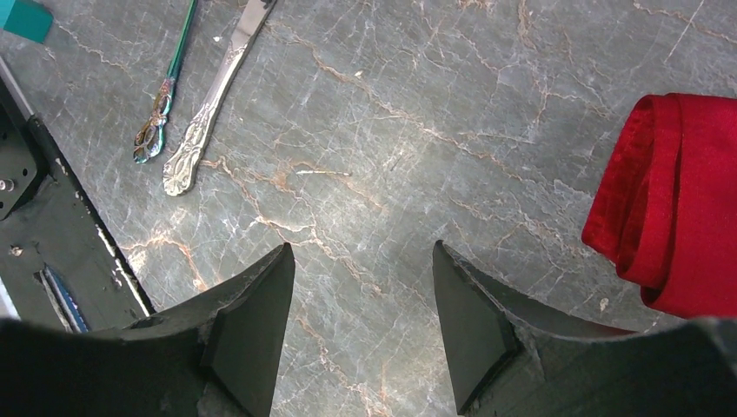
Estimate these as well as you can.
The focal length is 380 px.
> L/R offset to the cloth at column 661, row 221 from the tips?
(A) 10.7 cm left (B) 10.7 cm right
B
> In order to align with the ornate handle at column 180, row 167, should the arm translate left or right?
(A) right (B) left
B
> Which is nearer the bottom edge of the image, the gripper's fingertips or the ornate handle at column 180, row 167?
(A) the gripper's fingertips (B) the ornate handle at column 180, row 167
A
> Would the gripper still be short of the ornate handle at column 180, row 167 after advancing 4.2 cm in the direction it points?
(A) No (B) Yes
B
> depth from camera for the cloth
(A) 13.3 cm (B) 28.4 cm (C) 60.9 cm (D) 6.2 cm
A
